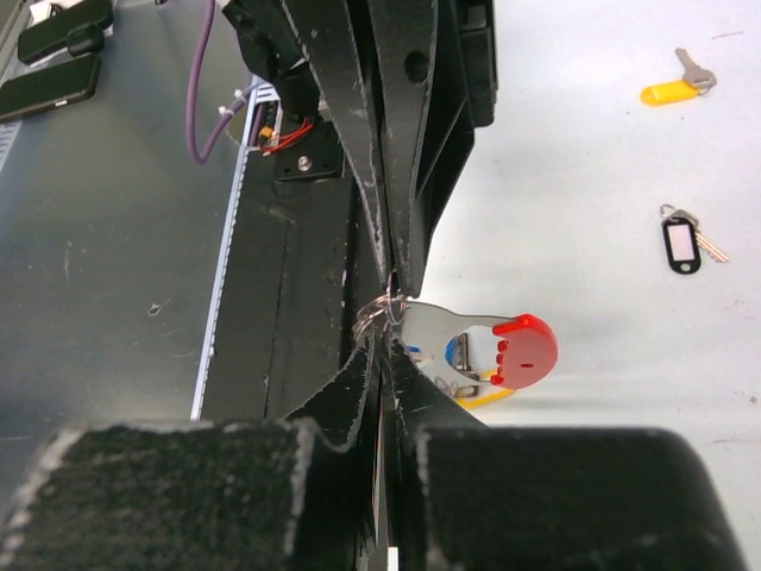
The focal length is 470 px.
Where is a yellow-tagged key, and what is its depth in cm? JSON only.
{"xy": [672, 92], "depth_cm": 41.0}
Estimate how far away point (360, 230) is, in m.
0.427
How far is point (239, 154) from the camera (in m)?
0.492
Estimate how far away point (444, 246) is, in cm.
40.0
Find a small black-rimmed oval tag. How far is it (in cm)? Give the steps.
Pixel: (683, 252)
Opposite edges: (666, 249), (696, 243)
Apparent span = sqrt((696 - 666)**2 + (249 - 243)**2) = 31 px
Actual span ~ 2.2 cm
Distance from the camera = focal length * actual span / apparent span = 470 * 2.2 / 31 = 33.4 cm
